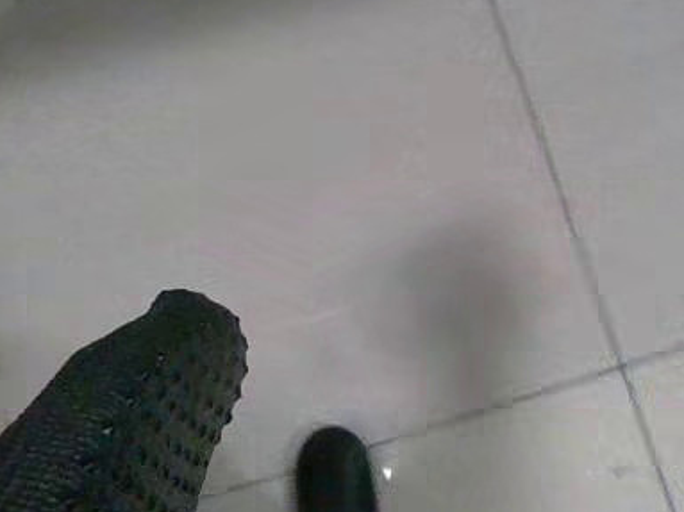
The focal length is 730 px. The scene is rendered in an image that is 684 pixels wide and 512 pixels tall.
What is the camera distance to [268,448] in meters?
0.632

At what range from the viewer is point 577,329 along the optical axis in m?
0.629

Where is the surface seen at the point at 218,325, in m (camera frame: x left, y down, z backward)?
(0.016, 0.009, -0.094)

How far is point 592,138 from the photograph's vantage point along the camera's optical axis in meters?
0.665

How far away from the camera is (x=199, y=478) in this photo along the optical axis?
88mm

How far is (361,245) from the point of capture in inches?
26.08

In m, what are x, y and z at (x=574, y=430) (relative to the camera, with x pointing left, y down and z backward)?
(-0.205, 0.155, -0.611)

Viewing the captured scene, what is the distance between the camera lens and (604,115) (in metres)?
0.669

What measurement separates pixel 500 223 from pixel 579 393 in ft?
0.557

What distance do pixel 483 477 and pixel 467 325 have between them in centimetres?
13.3

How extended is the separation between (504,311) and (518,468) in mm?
138

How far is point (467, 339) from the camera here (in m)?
0.634

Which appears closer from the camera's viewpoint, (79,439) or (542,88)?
(79,439)

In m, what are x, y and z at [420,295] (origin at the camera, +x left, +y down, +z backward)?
(-0.072, 0.036, -0.646)

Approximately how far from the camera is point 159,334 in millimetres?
85

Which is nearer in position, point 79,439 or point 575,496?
point 79,439

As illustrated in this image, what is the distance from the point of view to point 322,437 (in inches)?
23.79

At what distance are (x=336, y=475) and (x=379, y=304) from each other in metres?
0.155

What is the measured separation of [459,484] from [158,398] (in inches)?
22.71

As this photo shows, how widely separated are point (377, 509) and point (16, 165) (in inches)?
17.94
